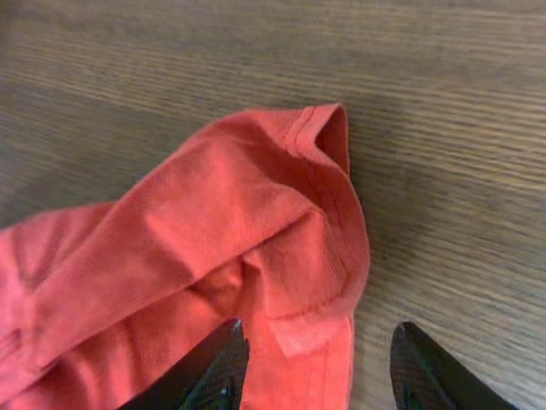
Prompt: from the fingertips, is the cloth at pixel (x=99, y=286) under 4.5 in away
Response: yes

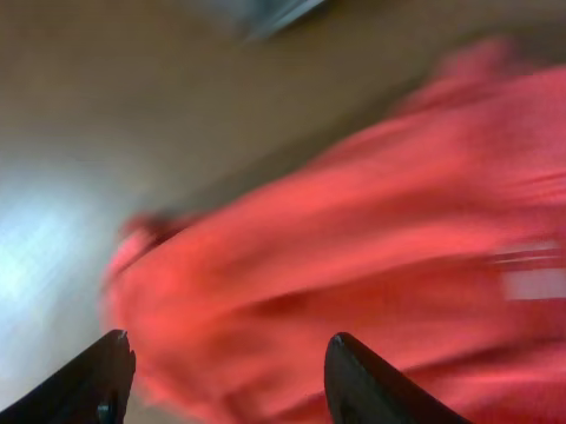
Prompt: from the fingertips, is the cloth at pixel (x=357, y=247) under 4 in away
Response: no

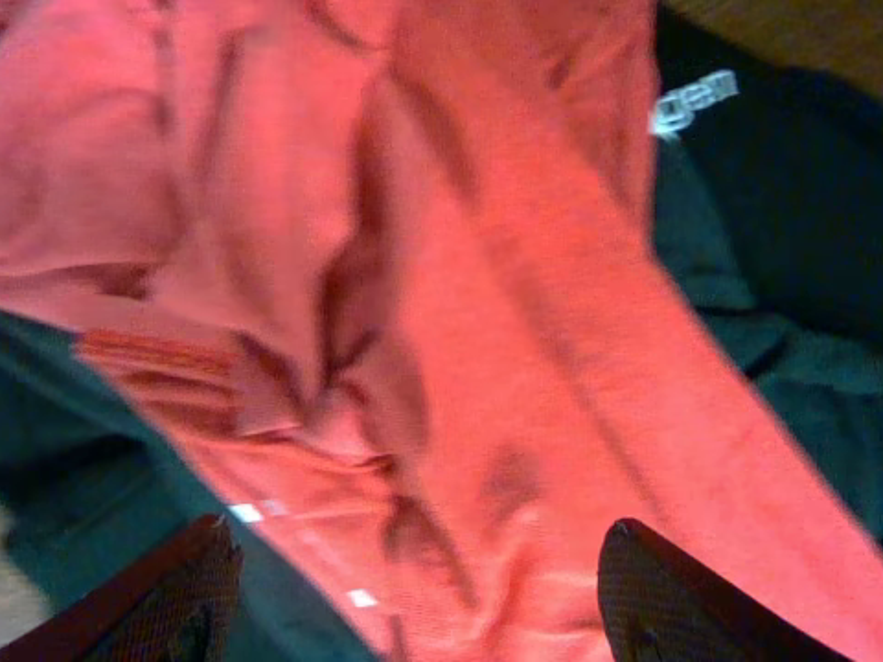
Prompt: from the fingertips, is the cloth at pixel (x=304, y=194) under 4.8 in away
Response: yes

